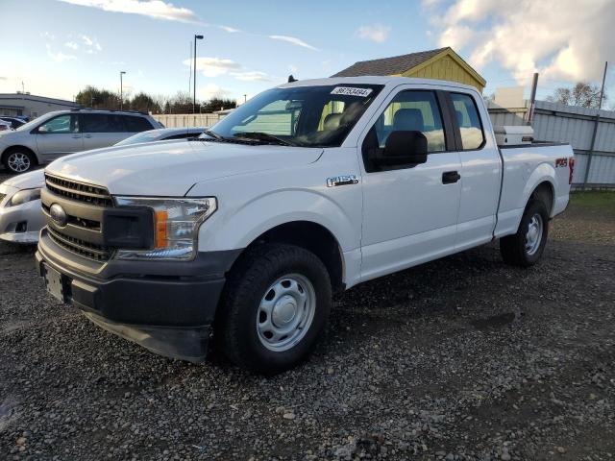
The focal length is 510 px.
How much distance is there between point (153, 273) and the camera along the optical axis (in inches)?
108

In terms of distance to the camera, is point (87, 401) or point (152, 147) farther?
point (152, 147)

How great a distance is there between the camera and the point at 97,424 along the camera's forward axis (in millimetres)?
2736

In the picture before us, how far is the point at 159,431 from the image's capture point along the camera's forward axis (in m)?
2.69

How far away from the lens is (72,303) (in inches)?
120

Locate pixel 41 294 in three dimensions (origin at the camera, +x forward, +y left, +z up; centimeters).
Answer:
(464, 244, -59)

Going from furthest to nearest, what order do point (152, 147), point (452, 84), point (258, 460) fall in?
1. point (452, 84)
2. point (152, 147)
3. point (258, 460)

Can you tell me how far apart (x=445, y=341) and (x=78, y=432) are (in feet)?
8.49

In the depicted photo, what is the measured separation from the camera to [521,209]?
557 centimetres

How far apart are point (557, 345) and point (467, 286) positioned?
1.44 m

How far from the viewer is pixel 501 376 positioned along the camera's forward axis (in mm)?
3369

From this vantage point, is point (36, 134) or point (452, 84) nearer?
point (452, 84)

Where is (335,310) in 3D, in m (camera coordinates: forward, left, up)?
(4.45, -0.25, -0.71)

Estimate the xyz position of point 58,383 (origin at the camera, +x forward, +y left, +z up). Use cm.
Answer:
(312, 154, -95)

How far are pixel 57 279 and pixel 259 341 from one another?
52.2 inches

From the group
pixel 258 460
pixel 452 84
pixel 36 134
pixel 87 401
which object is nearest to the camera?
pixel 258 460

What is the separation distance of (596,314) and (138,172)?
414 cm

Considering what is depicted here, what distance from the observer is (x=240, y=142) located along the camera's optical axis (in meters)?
3.77

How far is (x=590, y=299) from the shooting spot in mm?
5027

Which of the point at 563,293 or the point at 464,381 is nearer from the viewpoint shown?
the point at 464,381

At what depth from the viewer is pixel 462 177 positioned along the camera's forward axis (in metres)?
4.50

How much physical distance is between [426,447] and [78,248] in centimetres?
229

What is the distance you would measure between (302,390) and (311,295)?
0.61m
